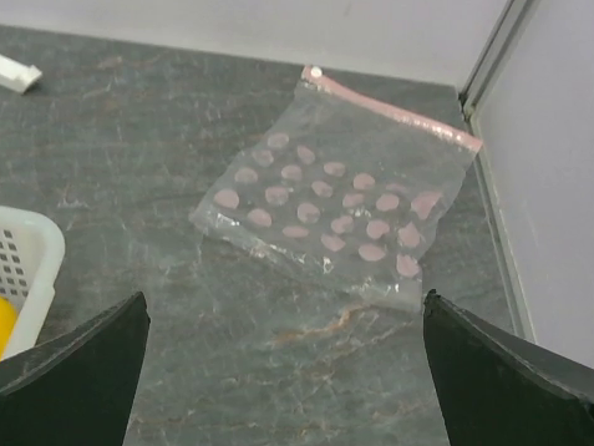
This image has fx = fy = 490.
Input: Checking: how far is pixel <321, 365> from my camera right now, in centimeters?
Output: 44.4 cm
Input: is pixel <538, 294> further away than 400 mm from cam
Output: Yep
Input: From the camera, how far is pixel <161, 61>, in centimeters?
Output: 67.7 cm
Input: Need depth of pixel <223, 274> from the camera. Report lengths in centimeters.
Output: 48.8 cm
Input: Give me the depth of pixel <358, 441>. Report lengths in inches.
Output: 16.0 in
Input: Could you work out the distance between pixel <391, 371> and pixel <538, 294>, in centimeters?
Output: 20.5 cm
